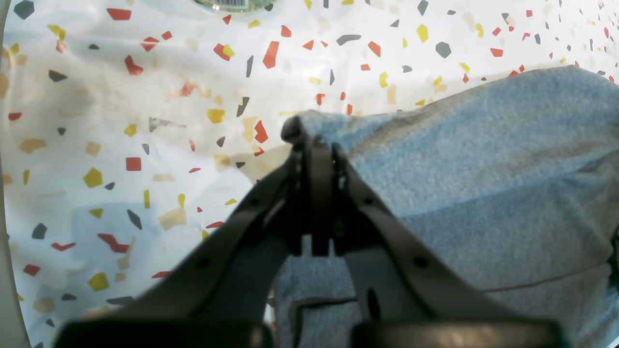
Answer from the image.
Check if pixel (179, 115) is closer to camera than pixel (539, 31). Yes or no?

Yes

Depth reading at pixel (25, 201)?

Approx. 17.0 cm

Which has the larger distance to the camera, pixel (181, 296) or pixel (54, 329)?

Pixel (54, 329)

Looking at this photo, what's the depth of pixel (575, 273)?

Approx. 26.7 cm

